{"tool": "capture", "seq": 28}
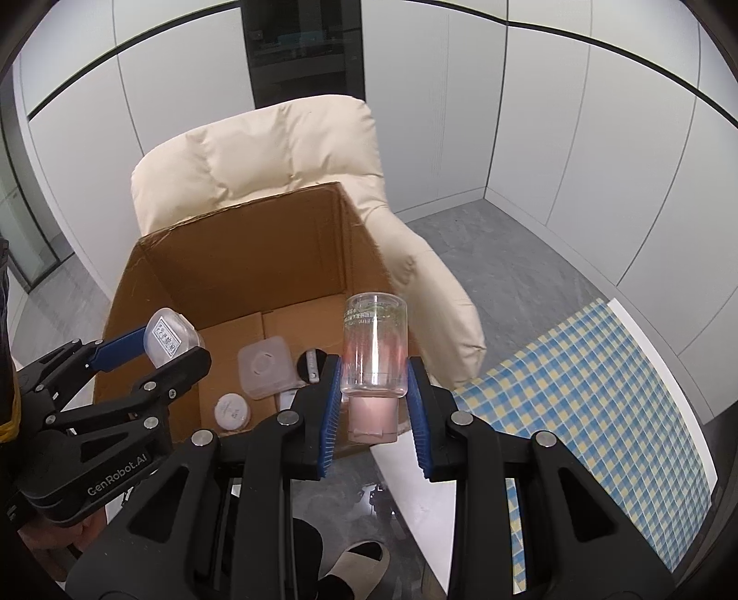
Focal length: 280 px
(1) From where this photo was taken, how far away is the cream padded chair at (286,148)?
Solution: 49 centimeters.
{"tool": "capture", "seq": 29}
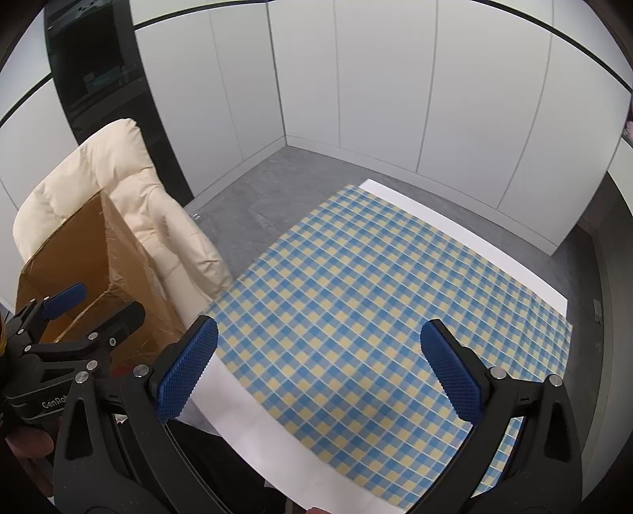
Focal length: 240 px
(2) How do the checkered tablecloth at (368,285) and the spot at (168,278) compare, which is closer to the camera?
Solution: The checkered tablecloth at (368,285).
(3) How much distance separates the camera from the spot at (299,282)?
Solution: 38 centimeters.
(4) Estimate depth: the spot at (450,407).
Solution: 24 centimeters.
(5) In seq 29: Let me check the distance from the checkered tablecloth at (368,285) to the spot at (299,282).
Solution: 11 centimeters.
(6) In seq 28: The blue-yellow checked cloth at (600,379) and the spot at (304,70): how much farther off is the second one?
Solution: 34 centimeters.
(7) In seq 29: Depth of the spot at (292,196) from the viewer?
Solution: 122 centimeters.
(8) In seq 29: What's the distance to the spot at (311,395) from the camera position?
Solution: 27 centimeters.
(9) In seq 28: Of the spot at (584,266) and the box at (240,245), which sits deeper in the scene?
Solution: The spot at (584,266).
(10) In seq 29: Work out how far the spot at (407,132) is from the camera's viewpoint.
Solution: 102 centimeters.
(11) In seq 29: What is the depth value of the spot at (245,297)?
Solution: 37 centimeters.
